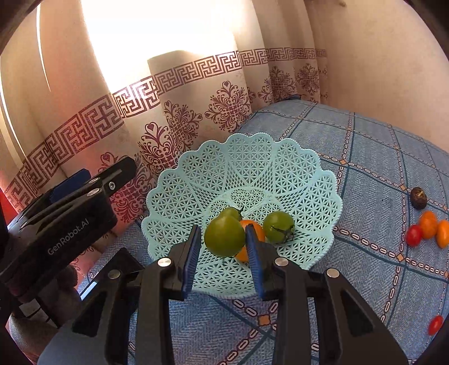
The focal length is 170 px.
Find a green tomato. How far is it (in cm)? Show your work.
Position in the image: (278, 226)
Endpoints: (278, 210), (278, 243)
Apparent span = 243 - 210 = 33 px
Real span: about 3.4 cm
Depth = focal length * real span / apparent span = 170 * 3.4 / 33 = 17.5 cm
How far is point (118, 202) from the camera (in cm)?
23.7
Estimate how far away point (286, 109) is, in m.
0.415
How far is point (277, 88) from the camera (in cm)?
53.2
